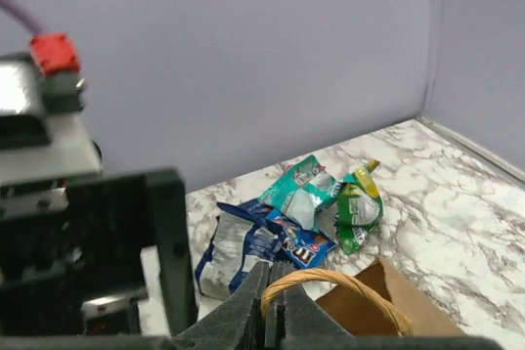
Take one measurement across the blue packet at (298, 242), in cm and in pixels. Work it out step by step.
True size ≈ 10.7 cm
Edge pixels: (266, 219), (323, 259)
Size in the image = sqrt((323 - 266)^2 + (259 - 219)^2) = 70 px
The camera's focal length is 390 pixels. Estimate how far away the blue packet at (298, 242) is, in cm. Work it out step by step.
Distance = focal length * true size / size in the image = 390 * 10.7 / 70 = 59.6 cm
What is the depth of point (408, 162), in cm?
80.5
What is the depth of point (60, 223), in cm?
20.5
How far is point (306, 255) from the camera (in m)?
0.58
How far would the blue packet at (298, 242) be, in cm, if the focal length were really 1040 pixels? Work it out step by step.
Distance = focal length * true size / size in the image = 1040 * 10.7 / 70 = 159.0 cm
